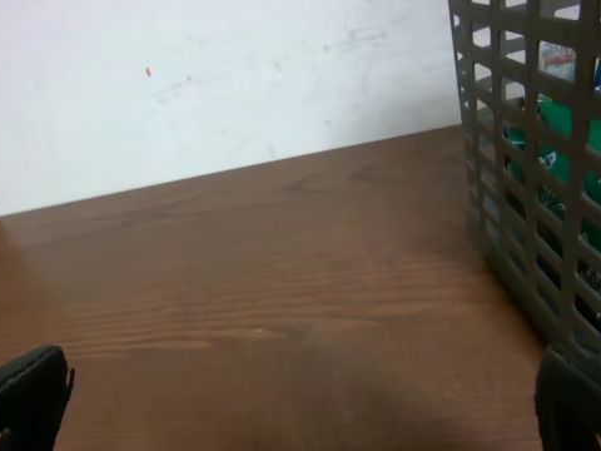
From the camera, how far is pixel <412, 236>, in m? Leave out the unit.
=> 0.407
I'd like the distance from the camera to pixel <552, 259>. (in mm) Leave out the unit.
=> 229
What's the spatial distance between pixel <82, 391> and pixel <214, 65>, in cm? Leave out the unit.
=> 42.6
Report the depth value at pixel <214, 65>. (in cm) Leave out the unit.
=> 54.5
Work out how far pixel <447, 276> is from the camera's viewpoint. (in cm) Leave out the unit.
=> 35.3
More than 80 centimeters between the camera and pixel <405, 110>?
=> no
